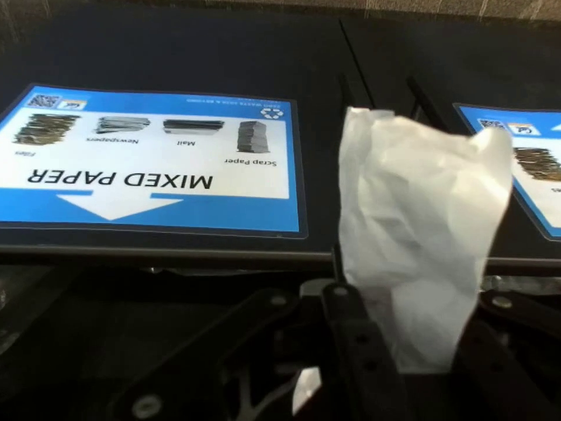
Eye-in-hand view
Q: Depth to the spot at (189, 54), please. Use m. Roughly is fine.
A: about 0.58 m
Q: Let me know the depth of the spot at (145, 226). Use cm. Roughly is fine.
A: about 31 cm
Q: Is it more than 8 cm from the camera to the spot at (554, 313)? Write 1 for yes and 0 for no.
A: 1
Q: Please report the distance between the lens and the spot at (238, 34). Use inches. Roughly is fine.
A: about 26 in
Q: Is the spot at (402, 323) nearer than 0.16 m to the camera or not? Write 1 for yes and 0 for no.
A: 1
